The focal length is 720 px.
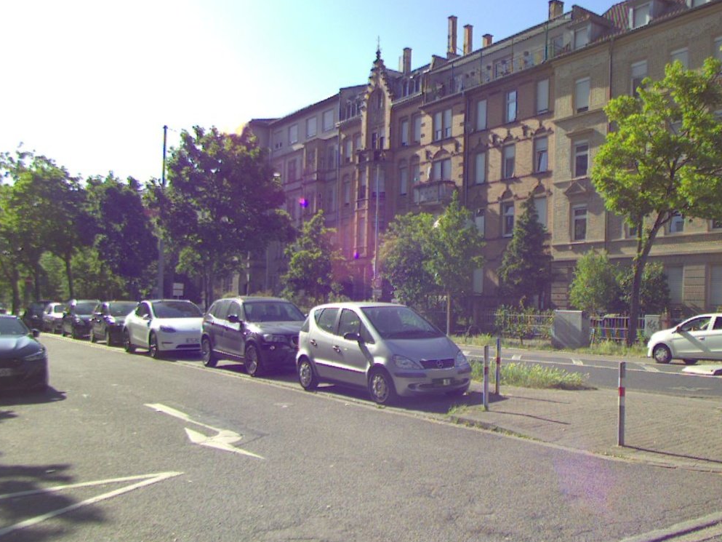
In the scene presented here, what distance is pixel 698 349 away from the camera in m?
19.6

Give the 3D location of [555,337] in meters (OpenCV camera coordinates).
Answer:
(7.91, 2.60, 28.67)

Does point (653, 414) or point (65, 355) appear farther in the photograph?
point (65, 355)

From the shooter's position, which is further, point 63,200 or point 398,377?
point 63,200

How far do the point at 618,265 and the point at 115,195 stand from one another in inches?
973

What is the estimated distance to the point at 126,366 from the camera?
1791cm

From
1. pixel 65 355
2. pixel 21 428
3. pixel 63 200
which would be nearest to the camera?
pixel 21 428

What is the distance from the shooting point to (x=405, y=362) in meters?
11.3

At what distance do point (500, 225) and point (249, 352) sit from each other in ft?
108

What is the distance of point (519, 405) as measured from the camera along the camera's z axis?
10125mm

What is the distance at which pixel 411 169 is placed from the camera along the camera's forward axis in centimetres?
5481

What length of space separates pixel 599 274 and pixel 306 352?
23.5 metres

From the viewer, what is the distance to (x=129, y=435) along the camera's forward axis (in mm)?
8596

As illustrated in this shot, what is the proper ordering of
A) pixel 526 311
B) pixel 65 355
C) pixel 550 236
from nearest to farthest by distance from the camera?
pixel 65 355
pixel 526 311
pixel 550 236

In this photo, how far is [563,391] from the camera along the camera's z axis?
11732 millimetres

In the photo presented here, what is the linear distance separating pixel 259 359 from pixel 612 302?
2343cm

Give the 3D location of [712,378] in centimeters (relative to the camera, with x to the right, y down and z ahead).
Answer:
(709, 209, 1404)

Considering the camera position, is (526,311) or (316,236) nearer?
(526,311)

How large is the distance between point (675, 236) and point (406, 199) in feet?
77.3

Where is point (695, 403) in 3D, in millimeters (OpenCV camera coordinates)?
(4852, 1840, 10077)

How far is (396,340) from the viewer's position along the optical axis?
11482mm

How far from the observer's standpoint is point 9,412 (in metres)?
10.6

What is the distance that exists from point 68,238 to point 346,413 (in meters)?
41.8
